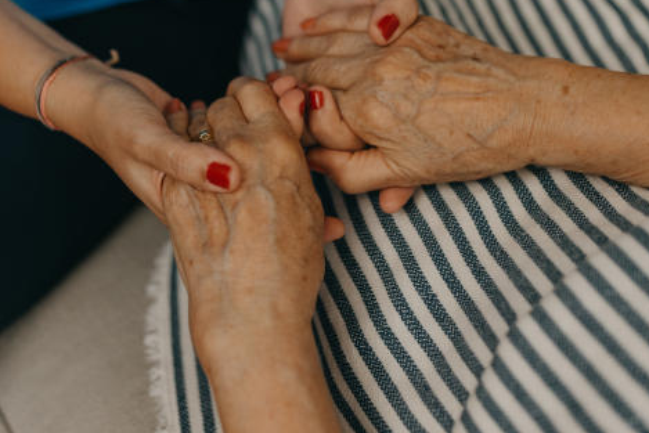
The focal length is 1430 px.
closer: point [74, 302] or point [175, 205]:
point [175, 205]
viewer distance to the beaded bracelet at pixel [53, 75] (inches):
33.2
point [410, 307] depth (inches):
30.3
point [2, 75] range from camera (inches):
33.7
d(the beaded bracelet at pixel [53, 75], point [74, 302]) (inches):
6.6
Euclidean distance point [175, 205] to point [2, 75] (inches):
5.5
